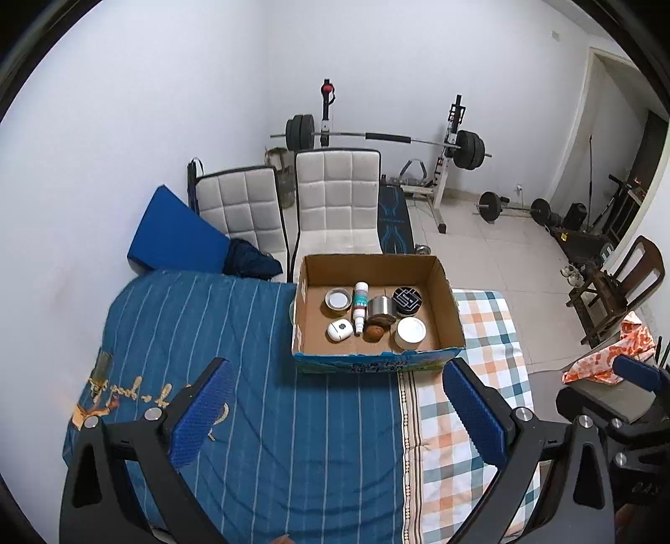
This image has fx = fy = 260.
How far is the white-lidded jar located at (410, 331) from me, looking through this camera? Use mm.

I'd estimate 527 mm.

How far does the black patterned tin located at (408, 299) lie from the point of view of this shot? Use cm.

It's about 59.0 cm away.

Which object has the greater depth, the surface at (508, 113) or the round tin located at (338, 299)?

The surface at (508, 113), it's more distant.

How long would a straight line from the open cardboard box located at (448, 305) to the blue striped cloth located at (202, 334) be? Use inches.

It's about 22.5 in.

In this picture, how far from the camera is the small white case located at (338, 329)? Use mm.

Around 549 mm.

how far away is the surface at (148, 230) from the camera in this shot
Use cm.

It's roughly 65.1 cm from the lens.

